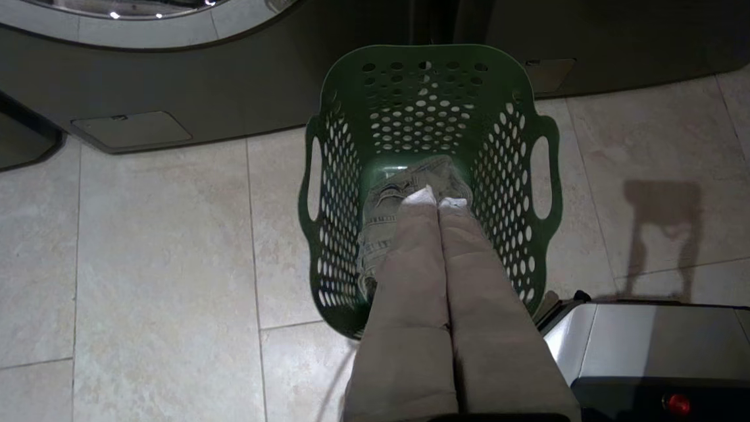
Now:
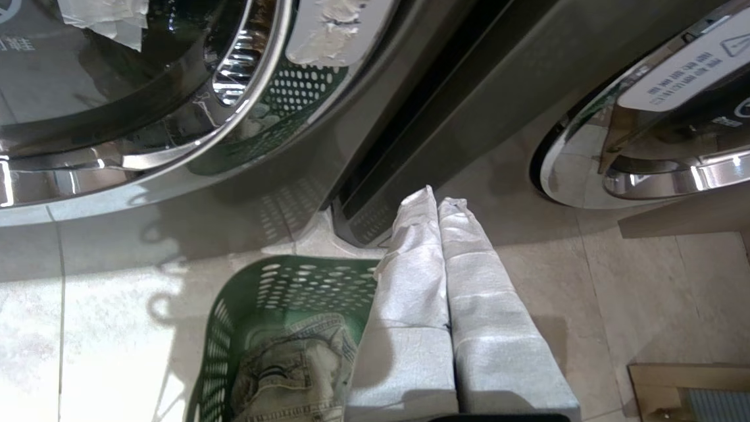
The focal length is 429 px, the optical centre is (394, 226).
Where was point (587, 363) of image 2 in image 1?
[724, 205]
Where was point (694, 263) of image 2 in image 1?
out of view
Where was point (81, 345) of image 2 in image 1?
[260, 184]
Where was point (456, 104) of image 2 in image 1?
out of view
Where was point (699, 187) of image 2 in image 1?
out of view
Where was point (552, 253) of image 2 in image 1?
[676, 97]
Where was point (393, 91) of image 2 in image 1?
out of view
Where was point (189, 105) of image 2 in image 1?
out of view
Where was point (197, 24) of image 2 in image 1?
out of view
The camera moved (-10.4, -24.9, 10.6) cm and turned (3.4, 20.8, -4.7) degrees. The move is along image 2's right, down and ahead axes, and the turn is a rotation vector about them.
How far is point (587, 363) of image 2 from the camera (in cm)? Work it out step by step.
Same point in image 1: (724, 205)
Lens distortion: small
Without the rotation = (724, 205) rotated by (-3.4, -20.8, 4.7) degrees = (523, 249)
Shift in y = 249 − 363 = -114 px
Pixels from centre = 249 − 226 = 23 px
Depth = (focal length × move down − pixels from centre × move ahead) ÷ shift = (429 × (-24.9) − 23 × 10.6) ÷ (-114) = (-10682.1 − 243.8) ÷ (-114) = -10925.9 ÷ (-114) = 95.8 cm
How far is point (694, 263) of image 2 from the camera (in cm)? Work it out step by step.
Same point in image 1: out of view, so can't triangulate
Depth ≈ 118.2 cm
